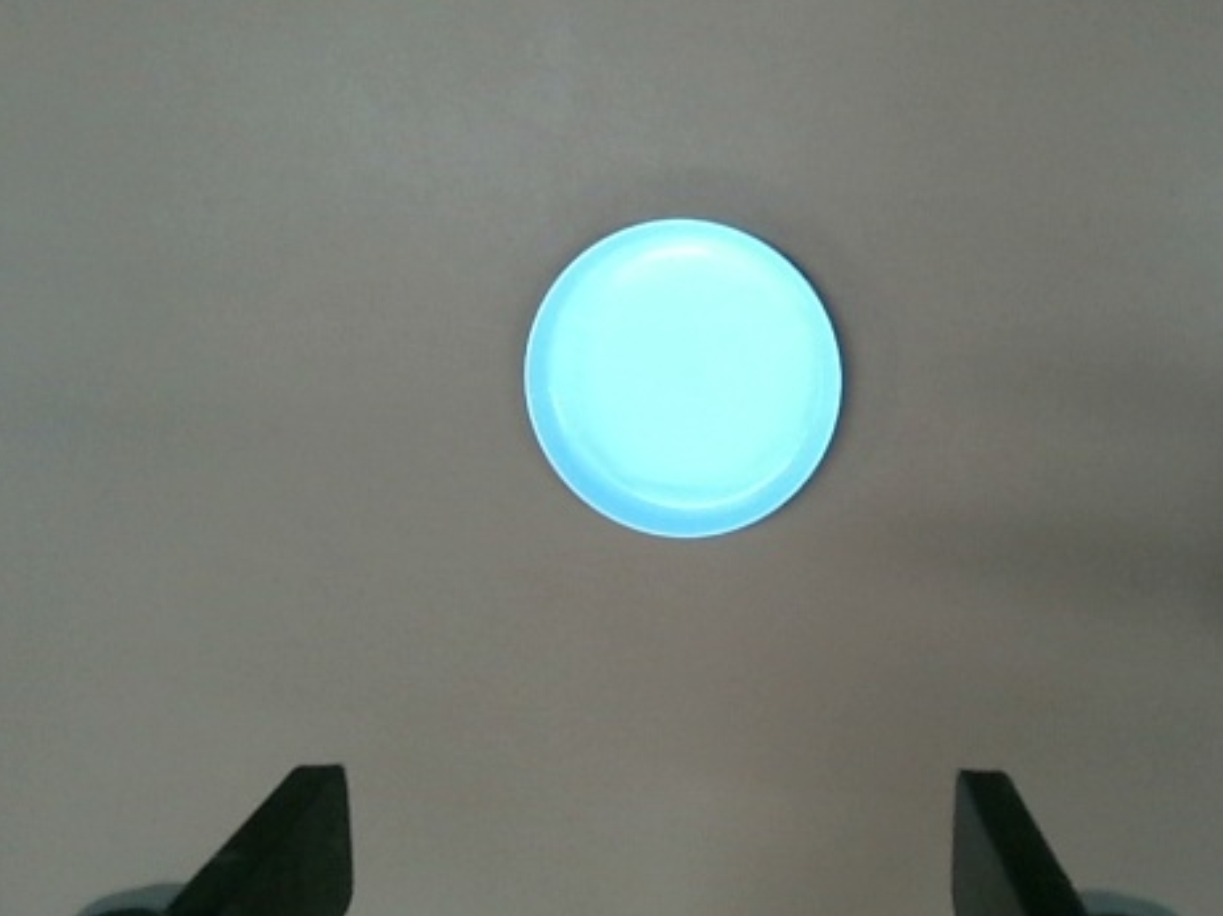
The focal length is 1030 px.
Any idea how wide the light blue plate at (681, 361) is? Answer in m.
0.185 m
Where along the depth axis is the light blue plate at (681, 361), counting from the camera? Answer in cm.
60.7 cm
